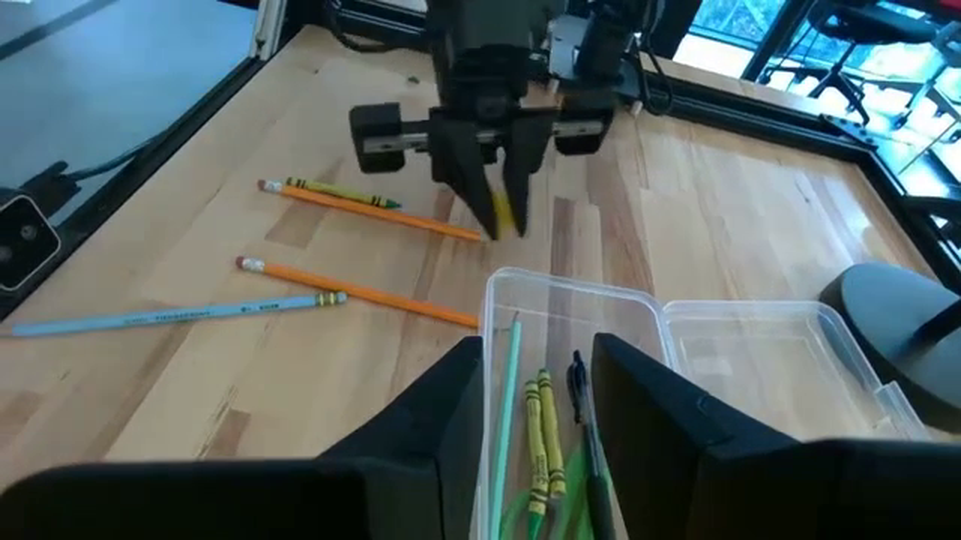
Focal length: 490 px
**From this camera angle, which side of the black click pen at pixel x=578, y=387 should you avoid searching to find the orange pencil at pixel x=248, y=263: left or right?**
Right

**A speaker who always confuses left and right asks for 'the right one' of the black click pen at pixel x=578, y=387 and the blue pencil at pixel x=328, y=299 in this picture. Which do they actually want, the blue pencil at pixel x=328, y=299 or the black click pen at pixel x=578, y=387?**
The blue pencil

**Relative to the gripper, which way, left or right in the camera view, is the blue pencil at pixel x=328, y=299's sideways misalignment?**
Left

